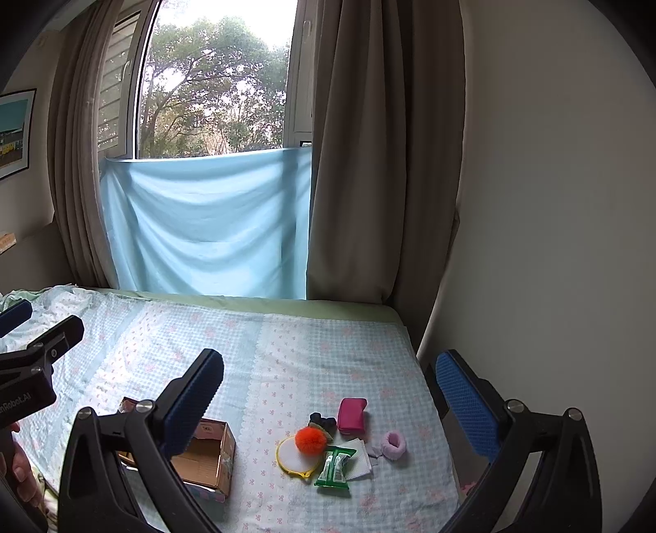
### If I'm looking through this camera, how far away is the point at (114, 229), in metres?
1.080m

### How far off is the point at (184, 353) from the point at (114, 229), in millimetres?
1018mm

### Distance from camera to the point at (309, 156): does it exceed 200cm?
no

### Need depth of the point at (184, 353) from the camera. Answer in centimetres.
75.1cm

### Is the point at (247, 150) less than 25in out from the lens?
no

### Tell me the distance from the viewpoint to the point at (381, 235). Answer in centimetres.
91.3cm

